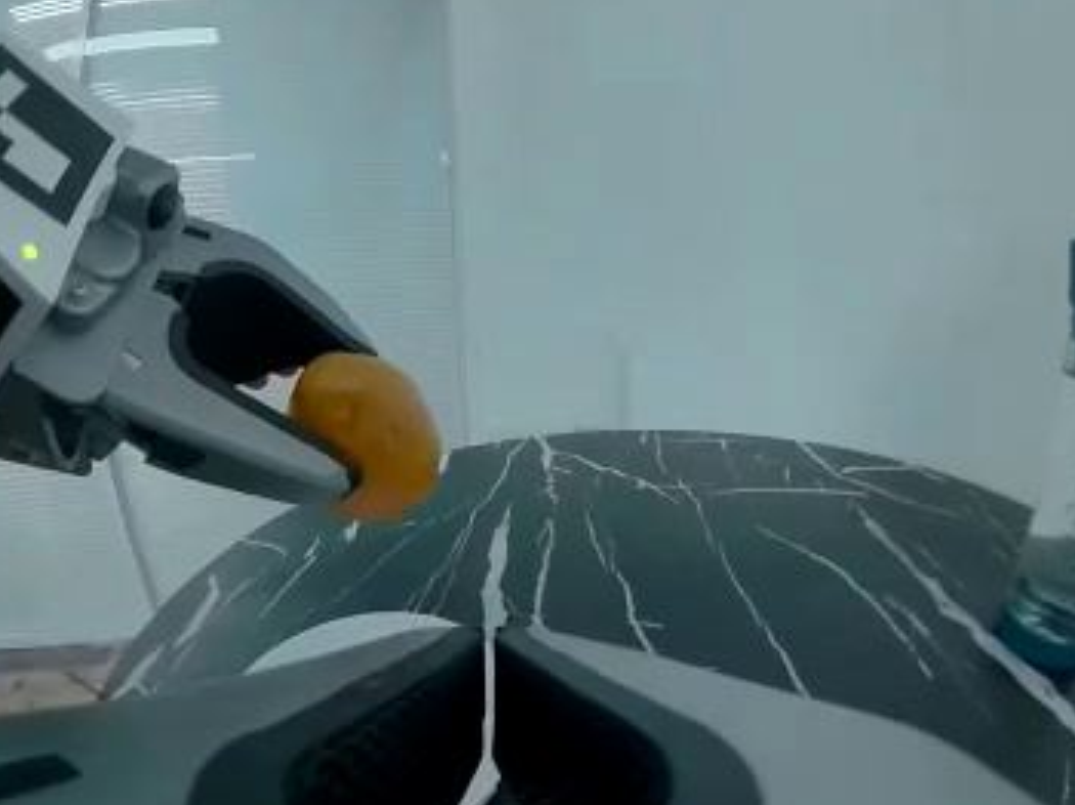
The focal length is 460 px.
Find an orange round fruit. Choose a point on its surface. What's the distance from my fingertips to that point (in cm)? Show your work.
Where the fingertips would meet: pixel (468, 618), depth ~ 10.7 cm
Orange round fruit: pixel (370, 440), depth ~ 17.6 cm
Forward = object depth - fingertip depth = 17.6 - 10.7 = 6.9 cm
Right of the fingertips ~ -4.2 cm
Down from the fingertips ~ -3.8 cm
Straight-line distance = sqrt(forward**2 + right**2 + down**2) = sqrt(6.9**2 + (-4.2)**2 + (-3.8)**2) = 8.9 cm
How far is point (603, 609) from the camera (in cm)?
28.3
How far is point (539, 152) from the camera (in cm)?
123.7
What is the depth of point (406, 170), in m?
1.272
